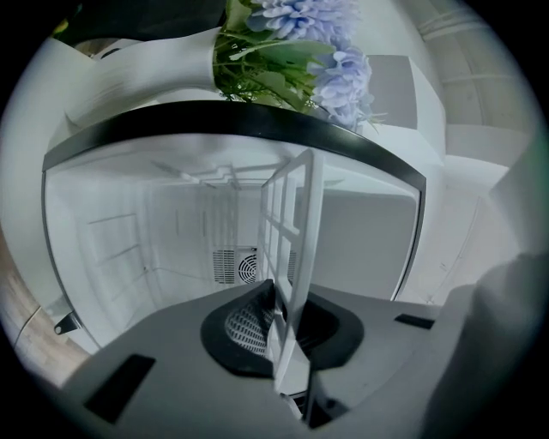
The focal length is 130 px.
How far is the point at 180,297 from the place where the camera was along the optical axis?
9.70 inches

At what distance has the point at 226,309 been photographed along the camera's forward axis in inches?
2.45

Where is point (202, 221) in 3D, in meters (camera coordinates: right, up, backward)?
(-0.147, -0.008, -0.242)

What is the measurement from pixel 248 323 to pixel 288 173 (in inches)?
4.25

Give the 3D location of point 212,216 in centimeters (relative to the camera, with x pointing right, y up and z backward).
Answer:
(-12.7, 0.2, -24.5)

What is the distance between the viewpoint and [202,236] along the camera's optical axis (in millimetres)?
245

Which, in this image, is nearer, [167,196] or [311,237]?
[311,237]

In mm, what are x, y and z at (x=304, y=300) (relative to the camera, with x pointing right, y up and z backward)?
(18, -51, -70)

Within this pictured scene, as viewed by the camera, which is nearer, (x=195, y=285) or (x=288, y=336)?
(x=288, y=336)

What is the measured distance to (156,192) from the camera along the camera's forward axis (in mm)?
215

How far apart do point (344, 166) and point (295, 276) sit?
0.071m

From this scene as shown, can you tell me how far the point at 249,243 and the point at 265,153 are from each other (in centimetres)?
22.5

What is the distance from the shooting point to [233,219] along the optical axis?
0.254m

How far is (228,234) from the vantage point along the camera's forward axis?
0.255m

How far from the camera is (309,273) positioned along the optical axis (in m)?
0.067

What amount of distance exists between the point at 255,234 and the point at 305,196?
0.697ft

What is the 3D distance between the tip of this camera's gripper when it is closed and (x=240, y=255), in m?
0.176

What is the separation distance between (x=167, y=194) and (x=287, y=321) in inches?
11.76

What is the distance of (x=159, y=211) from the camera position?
0.220 metres

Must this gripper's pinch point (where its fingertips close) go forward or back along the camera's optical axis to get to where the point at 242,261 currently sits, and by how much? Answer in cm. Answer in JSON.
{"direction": "forward", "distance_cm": 15.5}

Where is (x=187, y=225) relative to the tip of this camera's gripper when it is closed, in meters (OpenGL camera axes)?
(-0.189, 0.036, -0.126)

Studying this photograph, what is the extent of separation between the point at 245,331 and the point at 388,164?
157mm

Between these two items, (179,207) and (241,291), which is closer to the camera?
(241,291)

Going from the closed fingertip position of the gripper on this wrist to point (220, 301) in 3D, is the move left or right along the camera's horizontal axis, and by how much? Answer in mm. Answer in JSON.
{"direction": "left", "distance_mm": 43}

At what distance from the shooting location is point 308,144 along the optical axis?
0.203ft
